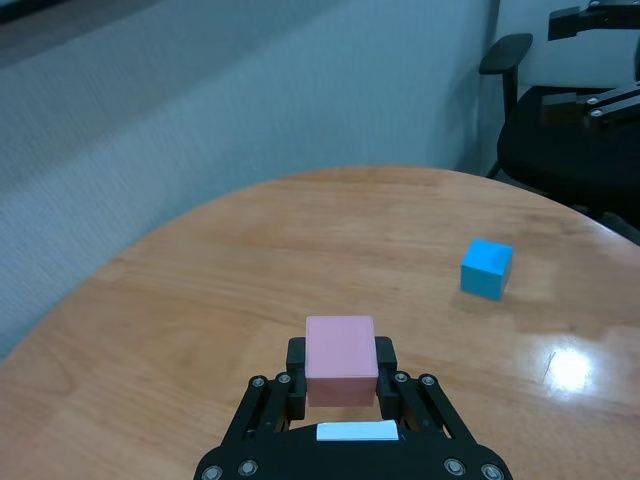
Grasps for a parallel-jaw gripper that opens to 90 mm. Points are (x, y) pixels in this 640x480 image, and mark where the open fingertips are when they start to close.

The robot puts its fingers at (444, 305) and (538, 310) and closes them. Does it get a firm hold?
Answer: No

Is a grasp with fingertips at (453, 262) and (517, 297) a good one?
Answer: Yes

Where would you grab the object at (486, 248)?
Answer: [[453, 267], [522, 286]]

